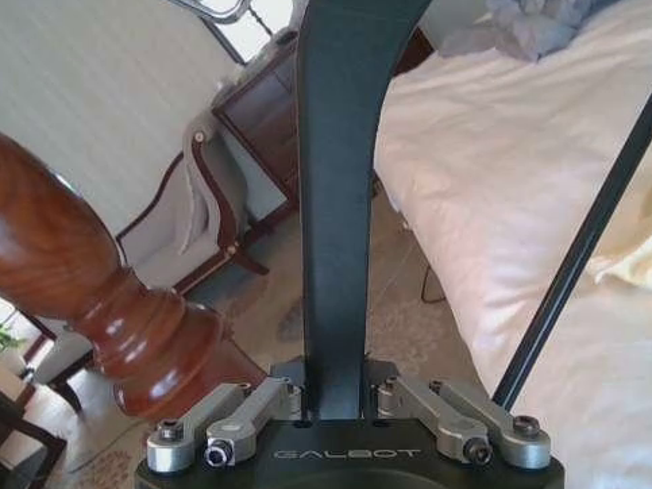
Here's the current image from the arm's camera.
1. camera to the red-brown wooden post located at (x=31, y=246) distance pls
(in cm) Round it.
29
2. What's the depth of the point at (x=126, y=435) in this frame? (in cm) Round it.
251
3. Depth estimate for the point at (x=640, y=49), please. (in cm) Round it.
74
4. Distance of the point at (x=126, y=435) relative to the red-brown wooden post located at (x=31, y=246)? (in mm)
2539
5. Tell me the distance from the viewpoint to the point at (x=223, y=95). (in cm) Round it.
301
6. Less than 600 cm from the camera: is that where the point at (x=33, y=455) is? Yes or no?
Yes.
